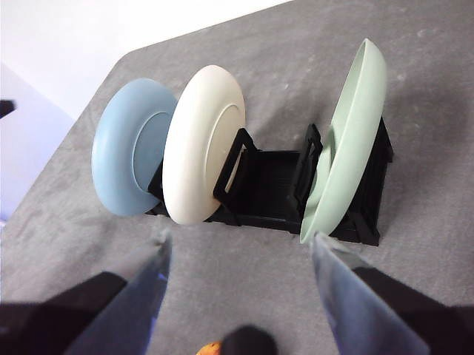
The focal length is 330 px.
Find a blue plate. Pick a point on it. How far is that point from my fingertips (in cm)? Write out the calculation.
Where the fingertips would meet: at (242, 240), depth ≈ 13.4 cm
Blue plate: at (135, 120), depth ≈ 43.2 cm
Ahead = object depth - fingertip depth = 43.2 - 13.4 = 29.8 cm
Right of the fingertips ≈ -13.8 cm
Down from the fingertips ≈ -9.9 cm
Total distance = √(ahead² + right² + down²) = √(29.8² + (-13.8)² + (-9.9)²) = 34.3 cm
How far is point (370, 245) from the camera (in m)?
0.354
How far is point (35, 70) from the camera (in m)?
1.321
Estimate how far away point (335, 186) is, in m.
0.245
